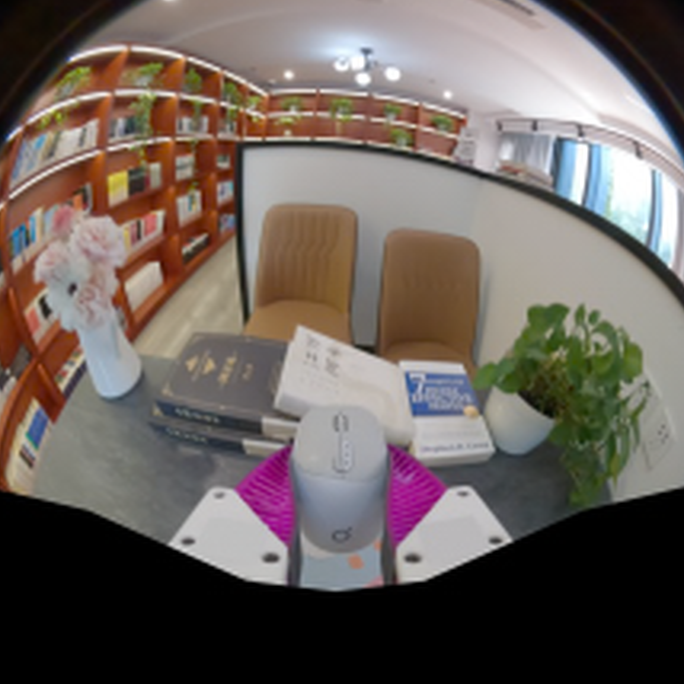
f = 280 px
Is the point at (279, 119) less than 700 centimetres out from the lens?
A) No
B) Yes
B)
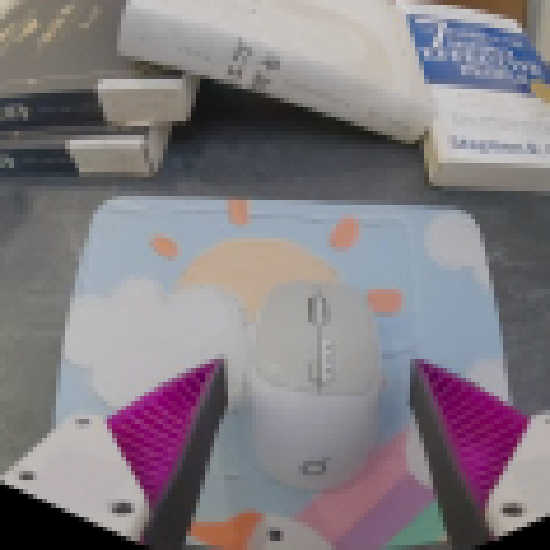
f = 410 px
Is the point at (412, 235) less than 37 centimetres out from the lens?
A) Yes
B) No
A)
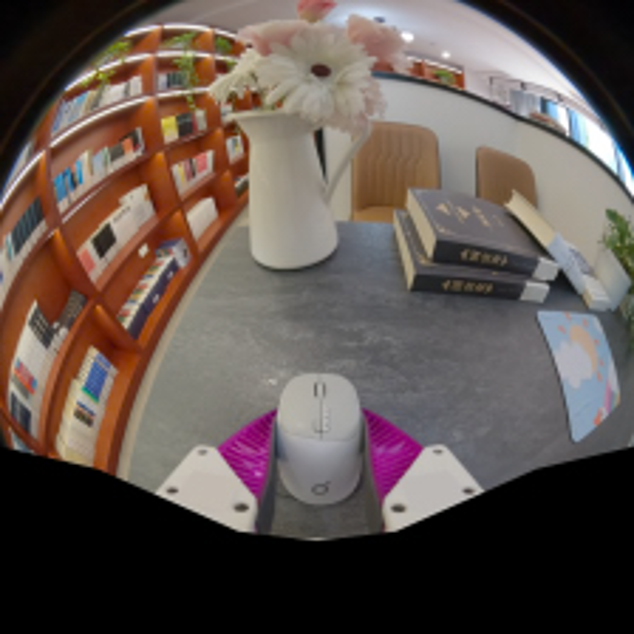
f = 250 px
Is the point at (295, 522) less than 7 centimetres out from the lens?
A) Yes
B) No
B)
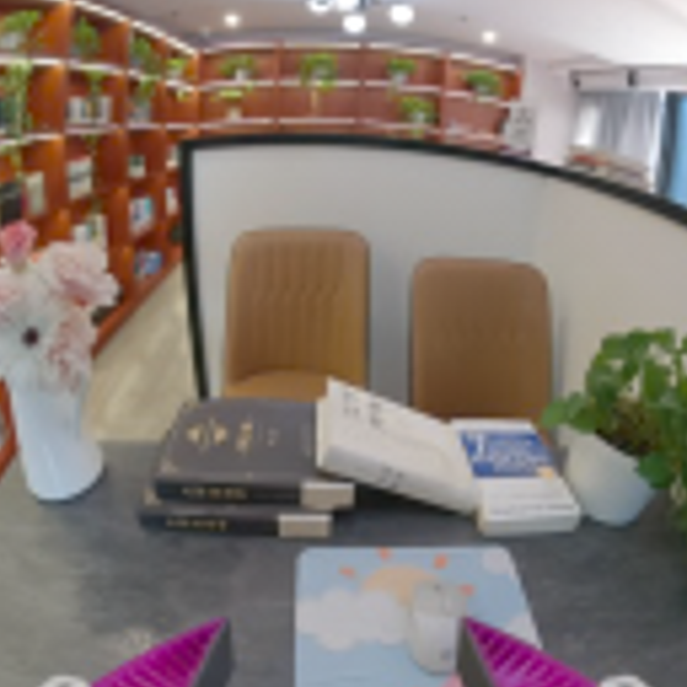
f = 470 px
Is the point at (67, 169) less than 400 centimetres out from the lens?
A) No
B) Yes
B)
